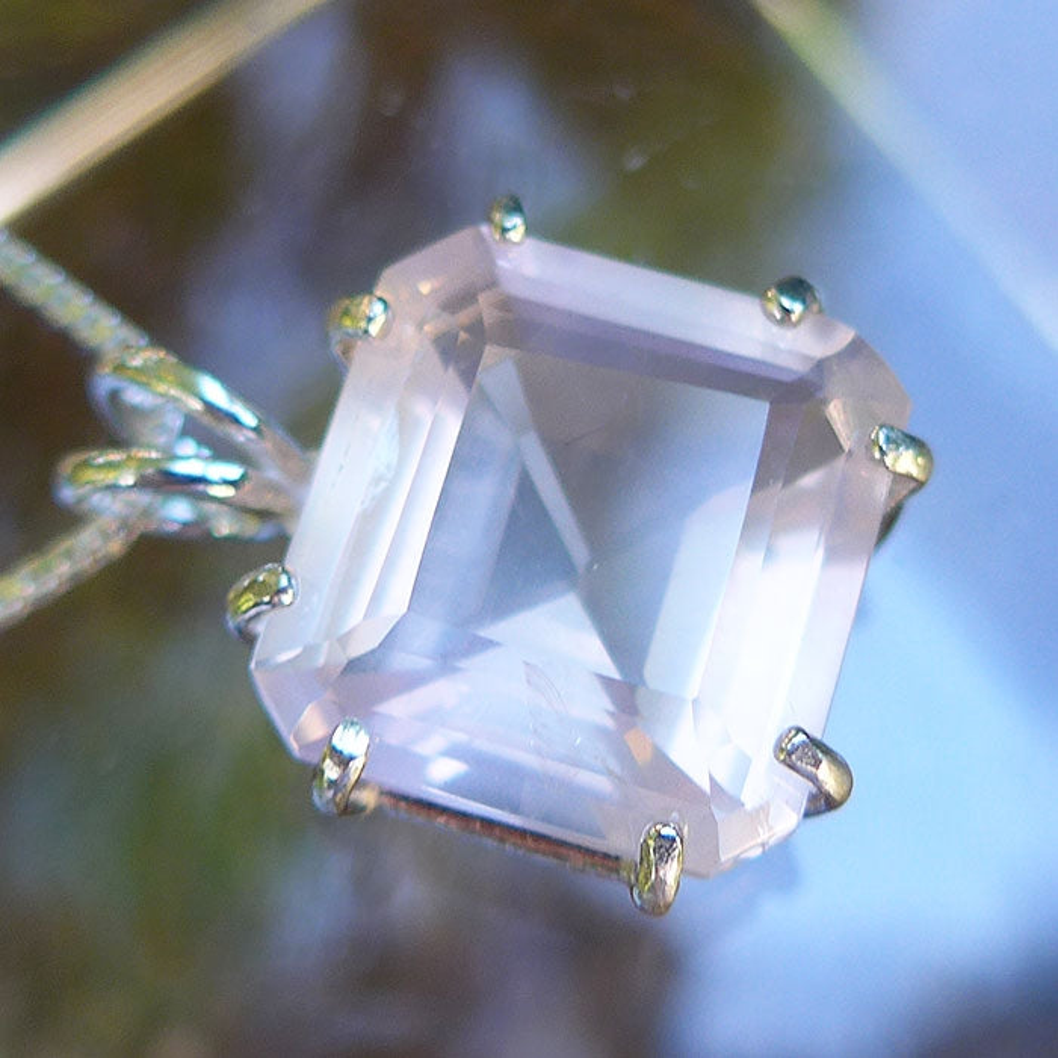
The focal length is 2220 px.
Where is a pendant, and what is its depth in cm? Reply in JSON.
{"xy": [556, 549], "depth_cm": 5.3}
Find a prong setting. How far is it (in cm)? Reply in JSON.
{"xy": [343, 773], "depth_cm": 5.2}
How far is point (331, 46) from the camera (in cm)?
7.1
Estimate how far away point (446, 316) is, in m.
0.055
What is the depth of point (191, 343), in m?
0.067
